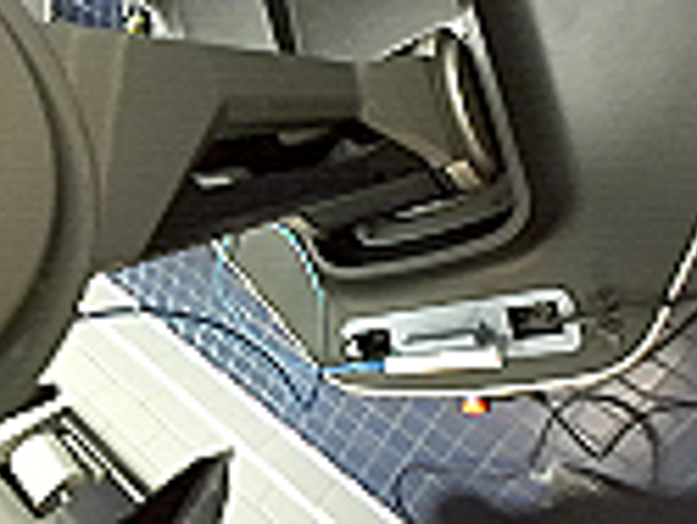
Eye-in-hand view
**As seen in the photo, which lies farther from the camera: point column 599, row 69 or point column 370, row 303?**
point column 370, row 303

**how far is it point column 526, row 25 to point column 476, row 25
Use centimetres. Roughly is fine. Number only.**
5

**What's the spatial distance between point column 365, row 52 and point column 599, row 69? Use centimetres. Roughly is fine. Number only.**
20

